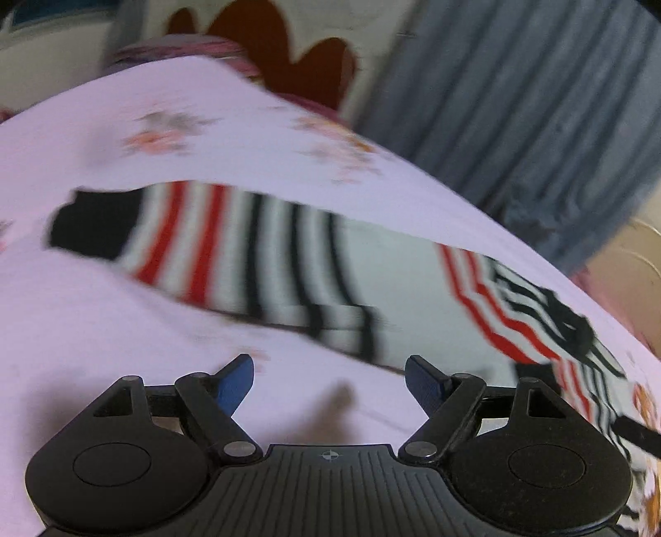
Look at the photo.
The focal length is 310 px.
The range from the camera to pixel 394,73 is 46.0 in.
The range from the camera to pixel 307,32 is 45.8 in.
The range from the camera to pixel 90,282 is 6.1 in.
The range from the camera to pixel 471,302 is 11.5 in.
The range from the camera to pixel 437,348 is 9.2 in.
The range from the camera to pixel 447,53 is 40.6 in.
